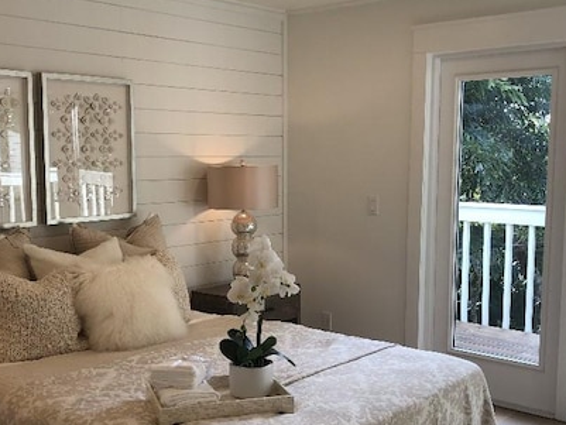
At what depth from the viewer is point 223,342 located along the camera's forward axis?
257cm

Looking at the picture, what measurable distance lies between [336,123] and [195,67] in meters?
0.97

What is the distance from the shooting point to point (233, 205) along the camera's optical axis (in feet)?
14.3

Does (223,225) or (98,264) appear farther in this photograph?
(223,225)

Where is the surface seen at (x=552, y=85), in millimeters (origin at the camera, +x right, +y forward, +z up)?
(1424, 4064, 668)

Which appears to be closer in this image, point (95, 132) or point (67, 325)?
point (67, 325)

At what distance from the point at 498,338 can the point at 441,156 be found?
3.66ft

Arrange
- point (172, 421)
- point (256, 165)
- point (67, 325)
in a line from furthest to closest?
point (256, 165), point (67, 325), point (172, 421)

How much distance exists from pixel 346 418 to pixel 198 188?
8.02ft

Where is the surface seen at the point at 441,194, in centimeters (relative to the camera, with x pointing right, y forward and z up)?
(94, 450, 11)

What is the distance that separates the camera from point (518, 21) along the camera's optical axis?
4.06 metres

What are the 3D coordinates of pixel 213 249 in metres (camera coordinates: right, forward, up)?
(-0.43, 4.71, -0.23)

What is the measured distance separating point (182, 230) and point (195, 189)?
263mm

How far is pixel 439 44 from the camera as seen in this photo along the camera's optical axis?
4353mm

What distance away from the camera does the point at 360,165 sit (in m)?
4.76

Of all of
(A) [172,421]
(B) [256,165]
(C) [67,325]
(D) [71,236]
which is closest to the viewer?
(A) [172,421]

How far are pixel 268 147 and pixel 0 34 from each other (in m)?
1.94

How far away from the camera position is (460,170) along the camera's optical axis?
4439mm

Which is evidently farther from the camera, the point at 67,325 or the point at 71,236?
the point at 71,236

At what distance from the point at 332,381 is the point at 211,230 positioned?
6.96 ft

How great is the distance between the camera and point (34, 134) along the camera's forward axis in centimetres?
371

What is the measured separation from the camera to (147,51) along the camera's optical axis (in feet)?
14.0

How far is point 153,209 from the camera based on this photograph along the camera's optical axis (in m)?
4.33
